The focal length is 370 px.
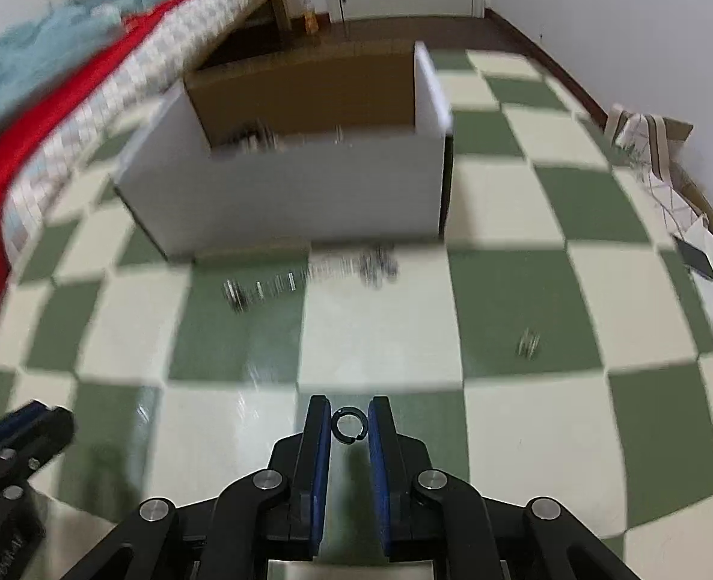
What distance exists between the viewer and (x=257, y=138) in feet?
0.787

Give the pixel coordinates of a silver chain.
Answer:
(292,282)

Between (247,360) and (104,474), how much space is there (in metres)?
0.107

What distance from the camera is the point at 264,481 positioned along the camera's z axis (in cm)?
7.0

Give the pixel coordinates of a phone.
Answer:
[697, 259]

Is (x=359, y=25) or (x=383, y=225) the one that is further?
(x=359, y=25)

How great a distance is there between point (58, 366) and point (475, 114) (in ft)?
1.234

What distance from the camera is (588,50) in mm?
905

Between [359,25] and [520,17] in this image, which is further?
[359,25]

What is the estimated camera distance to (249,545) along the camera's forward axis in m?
0.050

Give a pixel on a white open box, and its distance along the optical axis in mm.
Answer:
(290,186), 178 mm

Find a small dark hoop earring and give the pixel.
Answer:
(349, 424)

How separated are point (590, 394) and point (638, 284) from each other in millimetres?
84

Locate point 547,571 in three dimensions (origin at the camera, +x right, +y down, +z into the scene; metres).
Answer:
(0.032, 0.045, 0.041)

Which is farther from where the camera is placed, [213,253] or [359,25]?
[359,25]

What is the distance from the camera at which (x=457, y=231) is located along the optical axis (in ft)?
0.688

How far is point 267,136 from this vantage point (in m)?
0.233

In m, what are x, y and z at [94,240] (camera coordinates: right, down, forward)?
(-0.217, -0.045, 0.251)

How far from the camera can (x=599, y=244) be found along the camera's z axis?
195 mm

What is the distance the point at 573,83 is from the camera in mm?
1073

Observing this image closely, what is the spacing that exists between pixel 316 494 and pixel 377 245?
15.9 centimetres
